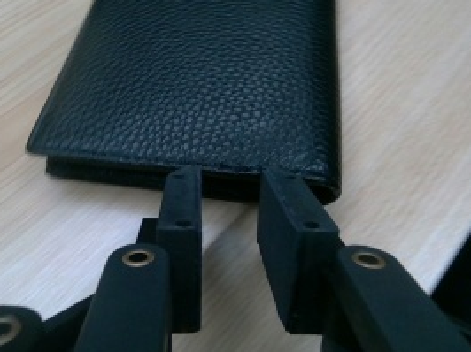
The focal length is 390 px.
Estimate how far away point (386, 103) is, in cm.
13.9
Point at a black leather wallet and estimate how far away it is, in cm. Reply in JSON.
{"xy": [197, 84], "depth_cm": 11.9}
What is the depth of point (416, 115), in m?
0.135
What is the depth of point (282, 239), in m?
0.078
